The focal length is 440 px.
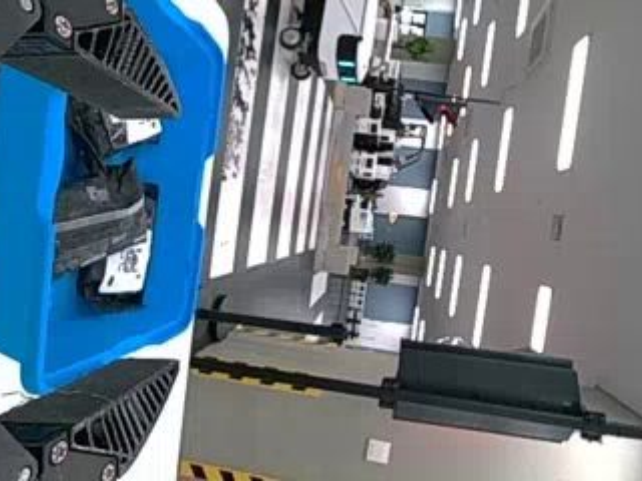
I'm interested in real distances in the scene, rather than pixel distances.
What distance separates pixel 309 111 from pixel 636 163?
3.280 meters

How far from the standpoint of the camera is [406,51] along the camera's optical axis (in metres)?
8.587

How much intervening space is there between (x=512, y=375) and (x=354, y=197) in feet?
24.862

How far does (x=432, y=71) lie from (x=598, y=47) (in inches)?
196.38

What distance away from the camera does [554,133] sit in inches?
177.95

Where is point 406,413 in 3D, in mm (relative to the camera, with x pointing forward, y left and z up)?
(1784, -355, -720)

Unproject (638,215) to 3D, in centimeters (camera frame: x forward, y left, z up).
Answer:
(282.5, -214.9, 17.0)

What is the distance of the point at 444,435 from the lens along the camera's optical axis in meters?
2.409

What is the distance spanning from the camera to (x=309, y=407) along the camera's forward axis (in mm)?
2524

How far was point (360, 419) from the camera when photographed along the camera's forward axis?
2.480 metres

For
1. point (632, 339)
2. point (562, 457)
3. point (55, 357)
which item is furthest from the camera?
point (632, 339)

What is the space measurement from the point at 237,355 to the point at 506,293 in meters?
3.767

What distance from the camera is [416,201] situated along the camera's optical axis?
29.411 ft

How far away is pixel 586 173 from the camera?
3678mm

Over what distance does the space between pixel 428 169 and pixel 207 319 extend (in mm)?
7044

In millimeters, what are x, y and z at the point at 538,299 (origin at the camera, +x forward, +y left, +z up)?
(4290, -2202, -598)

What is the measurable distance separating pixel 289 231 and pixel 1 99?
4.512 metres

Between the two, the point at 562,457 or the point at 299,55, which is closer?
the point at 562,457

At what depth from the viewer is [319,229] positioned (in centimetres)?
724.4

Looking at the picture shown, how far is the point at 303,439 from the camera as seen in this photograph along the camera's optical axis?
2531 mm

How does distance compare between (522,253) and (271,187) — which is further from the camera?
(522,253)

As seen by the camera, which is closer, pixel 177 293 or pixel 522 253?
pixel 177 293

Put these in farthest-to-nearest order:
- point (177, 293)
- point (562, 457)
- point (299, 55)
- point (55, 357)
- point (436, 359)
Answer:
1. point (299, 55)
2. point (562, 457)
3. point (436, 359)
4. point (177, 293)
5. point (55, 357)
